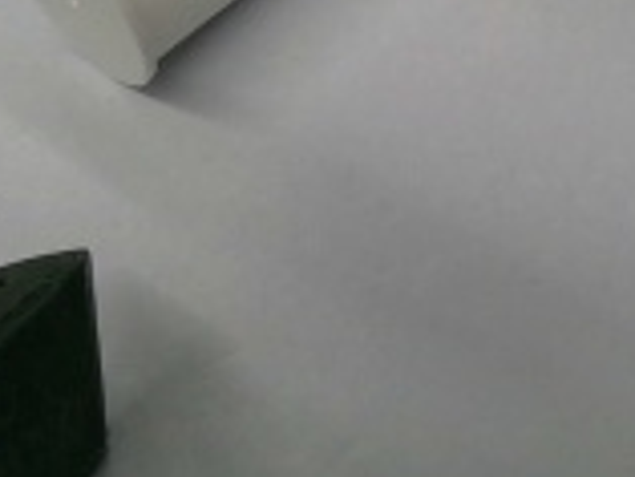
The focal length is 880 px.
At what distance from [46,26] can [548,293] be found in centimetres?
8.0

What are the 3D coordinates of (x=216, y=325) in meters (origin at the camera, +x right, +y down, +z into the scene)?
(-0.011, 0.010, 0.105)

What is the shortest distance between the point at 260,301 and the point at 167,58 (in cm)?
4.0

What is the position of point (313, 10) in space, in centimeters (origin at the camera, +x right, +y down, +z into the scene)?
(0.0, -3.3, 12.5)

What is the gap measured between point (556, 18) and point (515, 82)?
13 millimetres

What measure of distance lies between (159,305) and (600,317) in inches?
2.05

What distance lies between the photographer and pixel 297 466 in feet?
0.318

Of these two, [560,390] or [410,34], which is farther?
[410,34]

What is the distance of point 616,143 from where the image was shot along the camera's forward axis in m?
0.111

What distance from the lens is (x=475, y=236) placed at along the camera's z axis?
10.7 centimetres

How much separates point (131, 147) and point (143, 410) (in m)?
0.036

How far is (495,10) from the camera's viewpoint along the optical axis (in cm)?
12.2

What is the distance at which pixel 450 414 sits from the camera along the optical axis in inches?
3.84

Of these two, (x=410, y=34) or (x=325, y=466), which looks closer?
(x=325, y=466)

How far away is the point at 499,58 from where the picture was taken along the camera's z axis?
118 millimetres

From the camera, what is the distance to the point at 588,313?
10.1cm

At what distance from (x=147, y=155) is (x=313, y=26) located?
3.0 centimetres

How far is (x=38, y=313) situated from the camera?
2.91 inches

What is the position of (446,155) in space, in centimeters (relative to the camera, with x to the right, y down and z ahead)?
(1.7, -1.1, 11.2)

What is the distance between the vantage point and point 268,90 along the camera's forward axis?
12.0 centimetres
